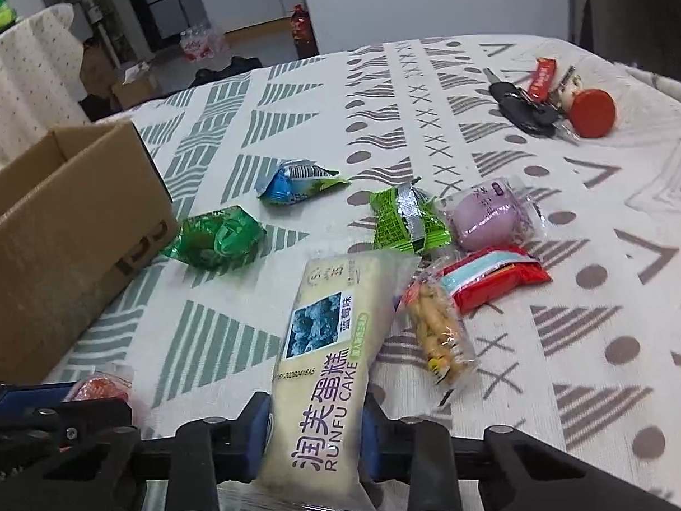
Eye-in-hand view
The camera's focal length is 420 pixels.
[request] To touch the blue packet near (297, 180) and then the bright green packet near (409, 226), should the gripper travel to the right or left?
[reply] Right.
[request] If the bright green packet near (409, 226) were pushed directly away from the blue packet near (297, 180), would it move to the right or left in the image?
[reply] Right.
